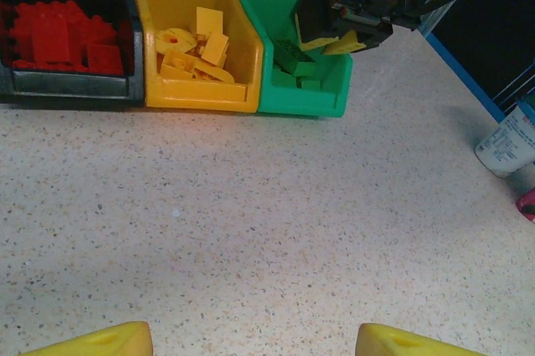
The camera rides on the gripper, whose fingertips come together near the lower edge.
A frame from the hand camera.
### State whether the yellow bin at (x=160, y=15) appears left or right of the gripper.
left

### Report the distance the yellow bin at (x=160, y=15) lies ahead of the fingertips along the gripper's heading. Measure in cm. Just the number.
41.3

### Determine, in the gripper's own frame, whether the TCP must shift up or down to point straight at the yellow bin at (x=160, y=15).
up

